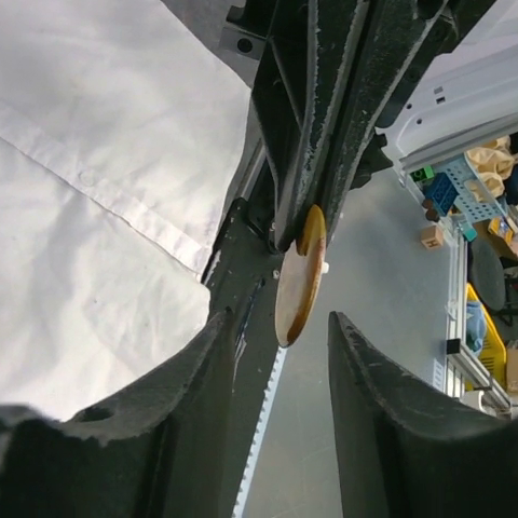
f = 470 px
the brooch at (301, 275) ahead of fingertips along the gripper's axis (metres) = 0.007
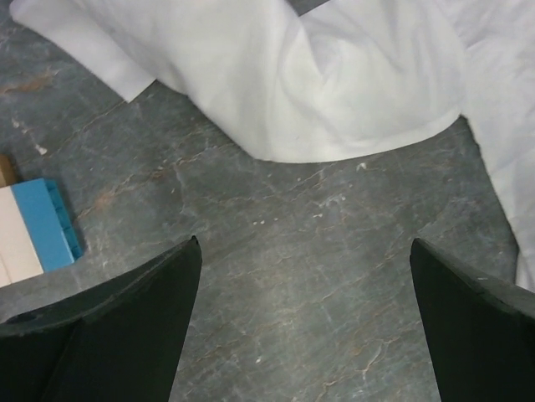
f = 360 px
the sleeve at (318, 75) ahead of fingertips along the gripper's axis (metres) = 0.228
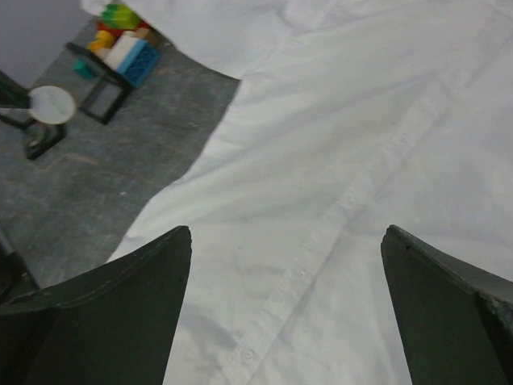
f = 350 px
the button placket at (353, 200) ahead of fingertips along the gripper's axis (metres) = 0.133
